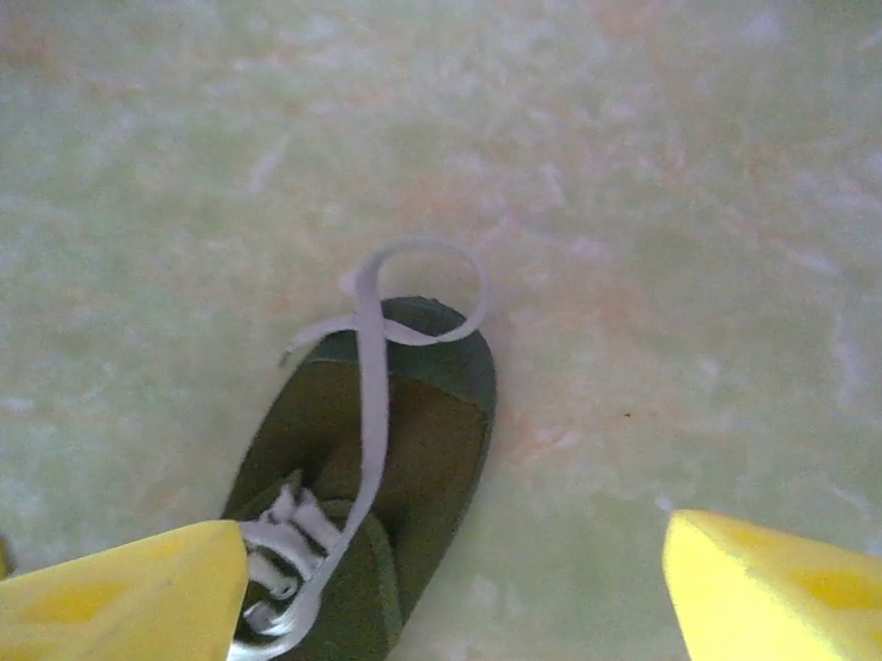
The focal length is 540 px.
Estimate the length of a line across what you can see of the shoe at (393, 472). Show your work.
True span ≈ 9.9 cm
Endpoints: (263, 421), (468, 502)
Span in pixels = sqrt((468 - 263)^2 + (502 - 421)^2) = 220 px
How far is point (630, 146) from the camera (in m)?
0.275
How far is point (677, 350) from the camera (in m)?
0.245
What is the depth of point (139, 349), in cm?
30.5
